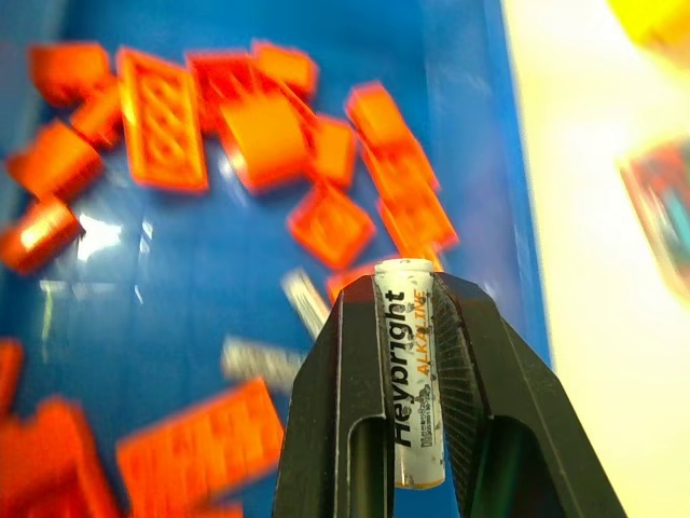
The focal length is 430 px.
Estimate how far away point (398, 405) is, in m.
0.09
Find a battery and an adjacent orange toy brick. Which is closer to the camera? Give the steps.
Battery: pixel (403, 281), depth ≈ 9.3 cm
Adjacent orange toy brick: pixel (219, 445), depth ≈ 15.4 cm
Compare the depths: 9.3 < 15.4
Answer: battery
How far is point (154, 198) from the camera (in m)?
0.19
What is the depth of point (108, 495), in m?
0.14
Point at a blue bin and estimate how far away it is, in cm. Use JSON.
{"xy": [123, 323], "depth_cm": 16.9}
